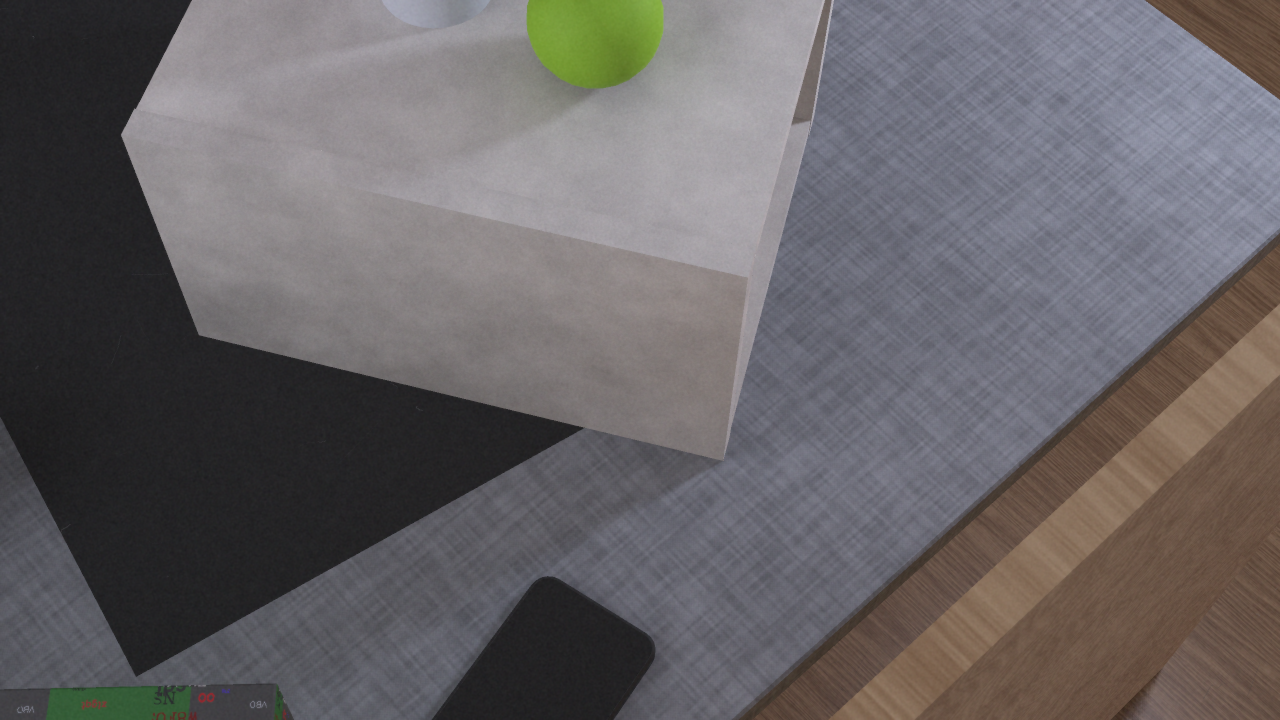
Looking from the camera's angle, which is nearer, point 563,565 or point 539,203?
point 539,203

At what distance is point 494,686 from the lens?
0.894m

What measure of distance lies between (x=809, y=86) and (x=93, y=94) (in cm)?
44.8

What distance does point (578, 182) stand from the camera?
0.833 m

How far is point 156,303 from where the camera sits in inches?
39.97

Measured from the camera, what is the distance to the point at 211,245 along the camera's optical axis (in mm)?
911

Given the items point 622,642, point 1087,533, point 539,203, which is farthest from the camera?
point 622,642

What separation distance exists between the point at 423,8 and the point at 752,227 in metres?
0.202

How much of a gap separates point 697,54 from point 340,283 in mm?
221

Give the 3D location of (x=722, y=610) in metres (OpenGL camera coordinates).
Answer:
(0.044, -0.134, -0.927)

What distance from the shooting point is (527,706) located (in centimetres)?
88.9

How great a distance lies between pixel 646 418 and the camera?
951 millimetres

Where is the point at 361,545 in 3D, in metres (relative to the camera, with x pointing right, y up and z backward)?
(-0.151, -0.101, -0.941)

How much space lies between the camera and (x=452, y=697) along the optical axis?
0.891 meters

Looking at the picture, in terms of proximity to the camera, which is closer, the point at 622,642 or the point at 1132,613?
the point at 622,642

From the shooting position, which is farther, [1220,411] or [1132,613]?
[1132,613]

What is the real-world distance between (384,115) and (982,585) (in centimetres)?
39.0

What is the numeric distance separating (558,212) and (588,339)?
93 millimetres

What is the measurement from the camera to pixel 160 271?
1026 mm

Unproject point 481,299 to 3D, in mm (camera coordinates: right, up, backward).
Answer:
(-81, 31, -887)

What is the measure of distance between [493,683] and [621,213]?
25.6cm

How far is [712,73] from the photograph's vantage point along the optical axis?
0.869 meters

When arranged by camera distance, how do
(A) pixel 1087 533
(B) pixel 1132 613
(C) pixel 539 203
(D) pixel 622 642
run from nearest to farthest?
(A) pixel 1087 533 < (C) pixel 539 203 < (D) pixel 622 642 < (B) pixel 1132 613
